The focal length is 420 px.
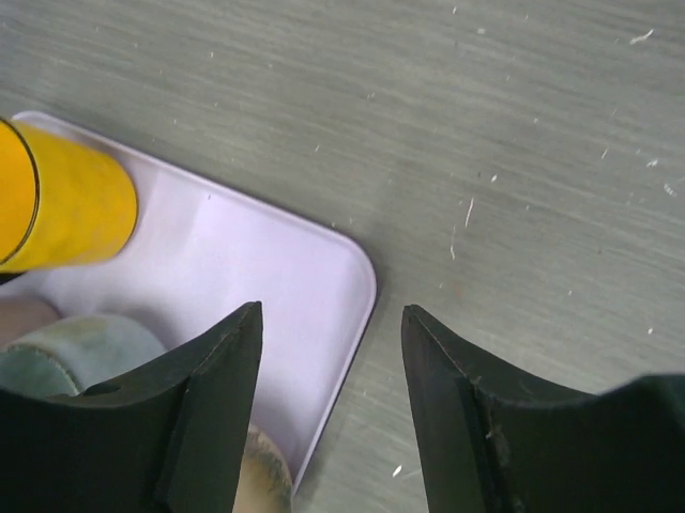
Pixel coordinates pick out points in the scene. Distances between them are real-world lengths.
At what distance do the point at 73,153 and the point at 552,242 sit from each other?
0.291 meters

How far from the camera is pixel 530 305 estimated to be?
251mm

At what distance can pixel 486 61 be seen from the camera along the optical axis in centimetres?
25.4

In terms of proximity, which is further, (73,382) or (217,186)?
(217,186)

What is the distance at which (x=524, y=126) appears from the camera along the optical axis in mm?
250

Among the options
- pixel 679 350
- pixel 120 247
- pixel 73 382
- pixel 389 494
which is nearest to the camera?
pixel 73 382

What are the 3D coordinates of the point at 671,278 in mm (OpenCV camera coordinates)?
(190, 10, 236)

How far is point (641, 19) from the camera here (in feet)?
0.778

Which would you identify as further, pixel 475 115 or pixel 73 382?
pixel 475 115

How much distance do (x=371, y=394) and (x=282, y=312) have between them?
3.13 inches

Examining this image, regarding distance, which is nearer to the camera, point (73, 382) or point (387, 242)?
point (73, 382)

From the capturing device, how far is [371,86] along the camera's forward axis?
0.881ft

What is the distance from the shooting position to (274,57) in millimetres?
281

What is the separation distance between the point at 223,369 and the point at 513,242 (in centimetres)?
20.7

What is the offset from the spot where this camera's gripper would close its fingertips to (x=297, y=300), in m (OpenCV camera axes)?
(-0.024, 0.008, 0.129)

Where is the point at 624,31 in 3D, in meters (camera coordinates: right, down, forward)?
(0.165, -0.132, 0.239)

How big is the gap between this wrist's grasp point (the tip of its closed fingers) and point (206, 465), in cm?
7.2

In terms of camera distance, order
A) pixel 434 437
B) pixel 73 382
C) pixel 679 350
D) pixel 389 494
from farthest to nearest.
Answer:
pixel 389 494, pixel 679 350, pixel 73 382, pixel 434 437

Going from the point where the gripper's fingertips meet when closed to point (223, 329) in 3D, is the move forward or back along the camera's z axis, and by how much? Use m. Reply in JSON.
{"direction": "back", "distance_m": 0.035}

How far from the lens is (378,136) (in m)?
0.268

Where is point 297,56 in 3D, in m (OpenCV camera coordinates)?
(-0.026, -0.137, 0.278)

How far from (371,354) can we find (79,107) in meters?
0.281

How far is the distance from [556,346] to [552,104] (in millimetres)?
144

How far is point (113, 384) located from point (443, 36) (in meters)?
0.266

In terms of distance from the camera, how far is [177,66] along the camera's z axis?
29.6 cm

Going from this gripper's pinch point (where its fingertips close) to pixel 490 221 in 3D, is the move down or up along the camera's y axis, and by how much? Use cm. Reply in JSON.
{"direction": "up", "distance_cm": 4.2}

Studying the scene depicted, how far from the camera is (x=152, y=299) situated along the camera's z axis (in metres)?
0.300
